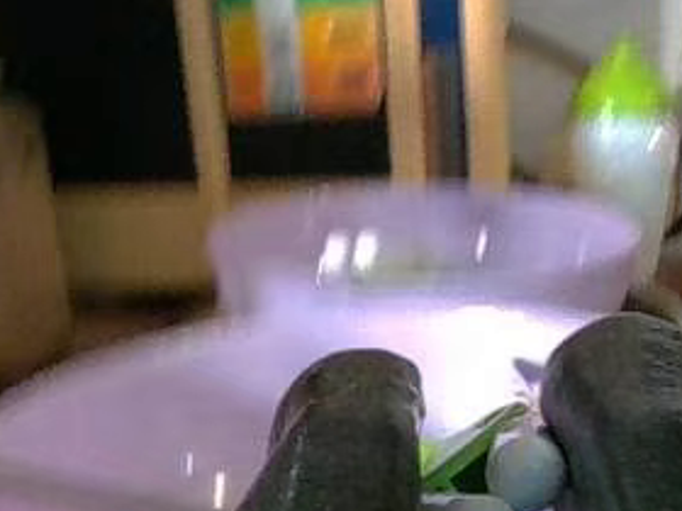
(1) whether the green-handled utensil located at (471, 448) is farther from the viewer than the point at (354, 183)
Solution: no
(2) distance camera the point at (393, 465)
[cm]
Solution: 7.4
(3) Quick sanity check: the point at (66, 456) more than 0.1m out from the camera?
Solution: yes
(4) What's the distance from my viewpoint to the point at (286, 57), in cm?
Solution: 40.9
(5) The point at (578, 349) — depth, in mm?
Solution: 93
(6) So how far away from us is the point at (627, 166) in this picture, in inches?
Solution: 17.6
